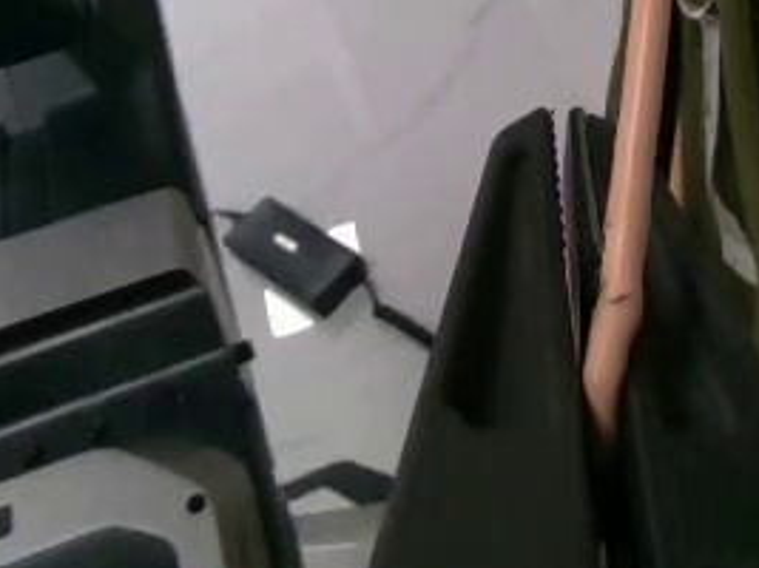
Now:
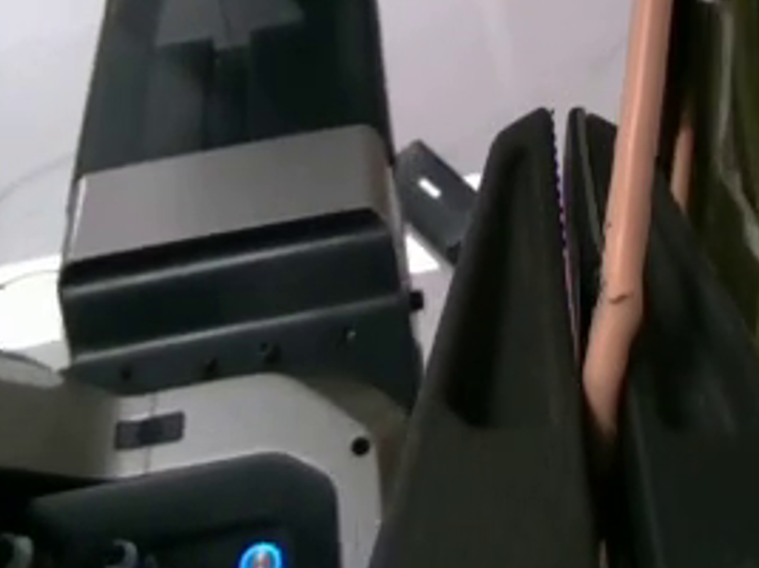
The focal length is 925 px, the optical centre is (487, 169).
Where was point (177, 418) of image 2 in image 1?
[4, 513]
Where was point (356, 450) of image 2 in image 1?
[192, 509]
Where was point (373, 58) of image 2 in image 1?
[174, 120]
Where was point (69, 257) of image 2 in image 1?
out of view
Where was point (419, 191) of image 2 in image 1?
[273, 246]
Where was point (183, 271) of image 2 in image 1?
out of view
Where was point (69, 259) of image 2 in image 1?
out of view
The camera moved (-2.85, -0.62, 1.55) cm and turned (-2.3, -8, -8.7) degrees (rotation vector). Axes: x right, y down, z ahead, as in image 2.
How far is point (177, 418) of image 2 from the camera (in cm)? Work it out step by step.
Same point in image 1: (4, 513)
Lens distortion: too large to triangulate
Depth by eye ≈ 35.2 cm
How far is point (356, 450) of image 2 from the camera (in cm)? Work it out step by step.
Same point in image 1: (192, 509)
Lens distortion: small
Without the rotation = (192, 509) rotated by (2.3, 8, 8.7) degrees = (289, 420)
Parallax in x = 289 - 356 = -67 px
Pixels from centre = 289 - 487 = -198 px
Depth = (focal length × move right - pixels from centre × move ahead) / parallax = (925 × (-2.85) - (-198) × 1.55) / (-67) = (-2636.25 - (-306.9)) / (-67) = -2329.35 / (-67) = 34.8 cm
